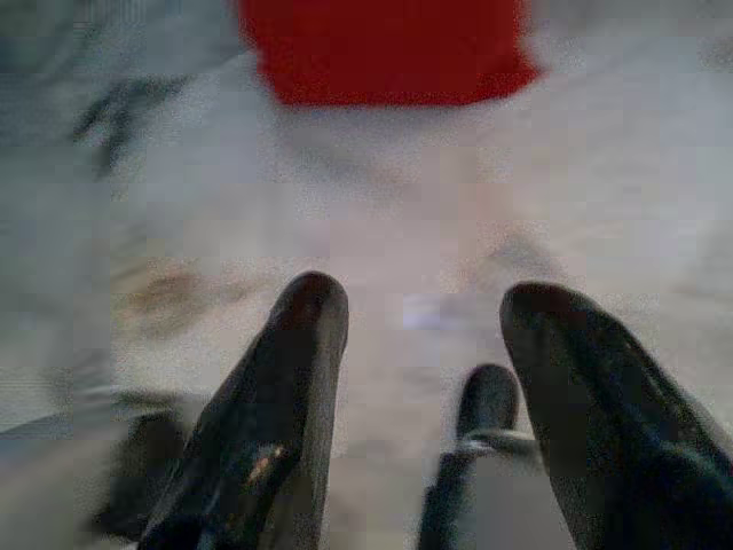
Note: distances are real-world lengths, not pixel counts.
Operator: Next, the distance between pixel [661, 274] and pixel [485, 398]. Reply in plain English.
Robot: The distance is about 26.5 cm.
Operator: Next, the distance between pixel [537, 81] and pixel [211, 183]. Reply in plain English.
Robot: The distance is about 53.6 cm.
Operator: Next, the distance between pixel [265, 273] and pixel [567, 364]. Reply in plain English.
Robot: The distance is about 67.8 cm.
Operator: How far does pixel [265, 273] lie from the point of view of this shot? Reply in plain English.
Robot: I'd say 72.2 cm.
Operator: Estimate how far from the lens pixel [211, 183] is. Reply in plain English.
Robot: Looks like 78.9 cm.
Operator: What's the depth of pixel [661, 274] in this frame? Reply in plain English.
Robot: It's roughly 56.4 cm from the lens.
